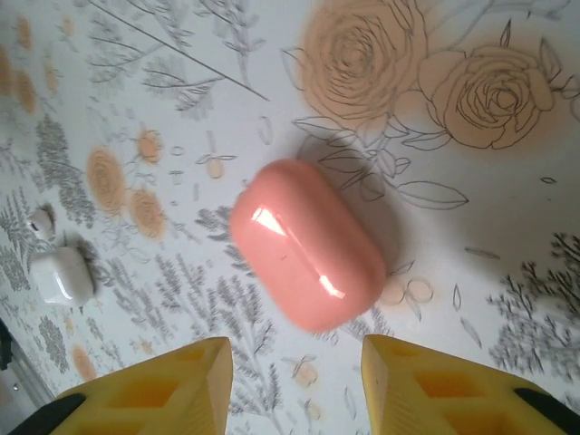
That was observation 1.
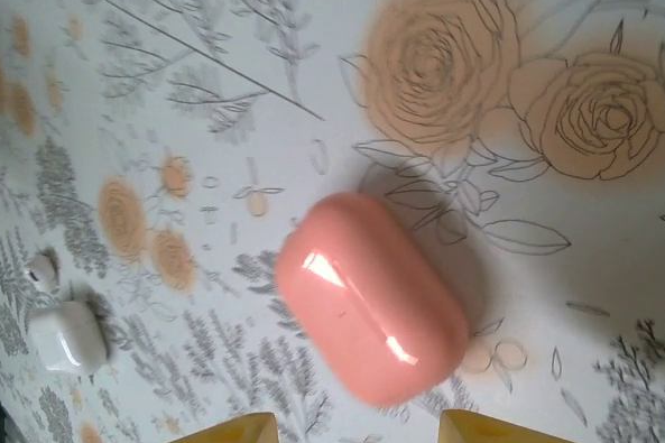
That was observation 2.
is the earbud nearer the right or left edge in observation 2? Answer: left
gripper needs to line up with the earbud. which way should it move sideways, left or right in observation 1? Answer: left
